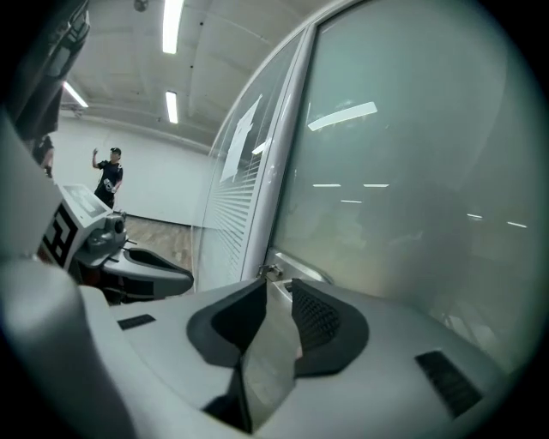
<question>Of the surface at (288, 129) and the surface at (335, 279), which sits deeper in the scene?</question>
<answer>The surface at (288, 129).</answer>
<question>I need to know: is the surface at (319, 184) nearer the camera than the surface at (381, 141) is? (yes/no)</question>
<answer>No.</answer>
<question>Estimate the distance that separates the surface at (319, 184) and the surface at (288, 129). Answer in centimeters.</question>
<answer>19 cm.</answer>
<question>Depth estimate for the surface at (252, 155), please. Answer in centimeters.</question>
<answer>47 cm.</answer>
